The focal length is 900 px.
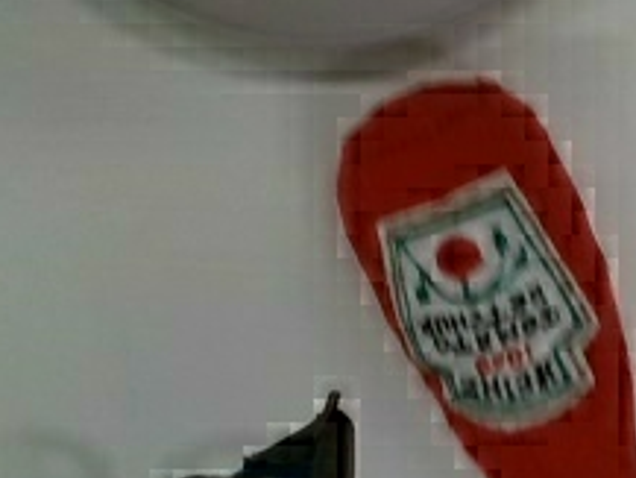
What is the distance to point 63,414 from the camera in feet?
0.974

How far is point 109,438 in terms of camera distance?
0.967 feet

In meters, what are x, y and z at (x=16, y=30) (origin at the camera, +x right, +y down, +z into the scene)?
(-0.100, -0.069, 0.312)

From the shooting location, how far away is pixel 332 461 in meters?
0.131

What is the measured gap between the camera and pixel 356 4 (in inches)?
12.13

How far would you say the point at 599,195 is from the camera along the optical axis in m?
0.290

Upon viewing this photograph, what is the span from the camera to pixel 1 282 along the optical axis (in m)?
0.302

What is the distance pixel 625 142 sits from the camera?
0.291m

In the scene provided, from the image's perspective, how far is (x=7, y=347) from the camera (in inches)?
11.84

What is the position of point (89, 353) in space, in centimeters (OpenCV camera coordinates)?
(-7.4, 3.7, 29.9)

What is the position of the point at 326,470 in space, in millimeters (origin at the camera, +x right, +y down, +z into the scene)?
(1, 33, 127)

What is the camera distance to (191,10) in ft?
1.021
